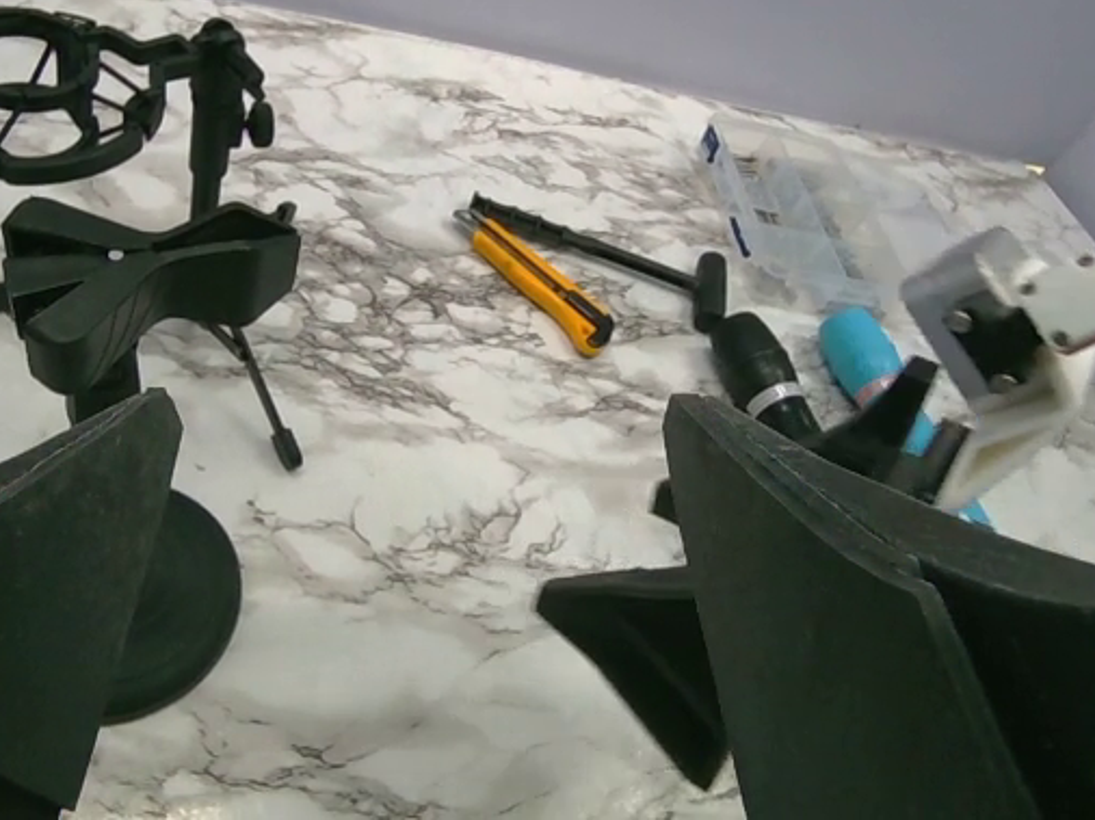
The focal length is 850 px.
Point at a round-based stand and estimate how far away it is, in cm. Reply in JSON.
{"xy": [189, 598], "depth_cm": 38.2}
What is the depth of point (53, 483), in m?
0.104
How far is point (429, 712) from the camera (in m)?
0.390
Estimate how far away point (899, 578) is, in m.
0.073
